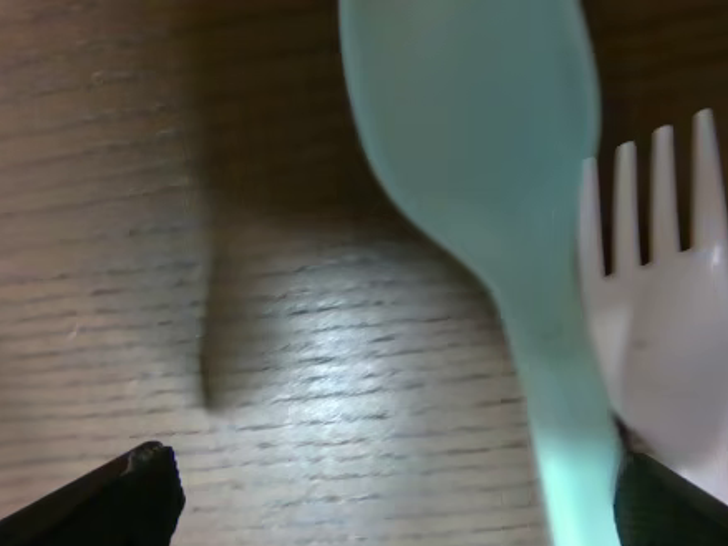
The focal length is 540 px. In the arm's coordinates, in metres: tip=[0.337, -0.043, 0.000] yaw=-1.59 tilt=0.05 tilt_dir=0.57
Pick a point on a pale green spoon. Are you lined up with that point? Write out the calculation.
Pale green spoon: at (470, 68)
Going straight down, the gripper lands at: (391, 442)
Offset right in the image ≈ 0.011 m
Offset up in the image ≈ 0.069 m
Image right, in the arm's axes = (cos(yaw), sin(yaw)) = (cos(-1.59), sin(-1.59)) = (-0.019, -1.000)
Image up, in the arm's axes = (-sin(yaw), cos(yaw)) = (1.000, -0.019)
Move = offset right × image right + offset up × image up = 0.011 × (-0.019, -1.000) + 0.069 × (1.000, -0.019) = (0.069, -0.012) m
New position = tip + move = (0.337, -0.043) + (0.069, -0.012) = (0.406, -0.055) m
Length of the move = √(0.069² + (-0.012)²) = 0.070 m
Lined up (within 0.02 m)? 0.070 ≥ 0.02, so no
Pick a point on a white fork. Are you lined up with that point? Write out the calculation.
White fork: at (662, 306)
Going straight down, the gripper lands at: (391, 442)
Offset right in the image ≈ 0.045 m
Offset up in the image ≈ 0.033 m
Image right, in the arm's axes = (cos(yaw), sin(yaw)) = (cos(-1.59), sin(-1.59)) = (-0.019, -1.000)
Image up, in the arm's axes = (-sin(yaw), cos(yaw)) = (1.000, -0.019)
Move = offset right × image right + offset up × image up = 0.045 × (-0.019, -1.000) + 0.033 × (1.000, -0.019) = (0.032, -0.046) m
New position = tip + move = (0.337, -0.043) + (0.032, -0.046) = (0.369, -0.089) m
Length of the move = √(0.032² + (-0.046)²) = 0.056 m
Lined up (within 0.02 m)? 0.056 ≥ 0.02, so no
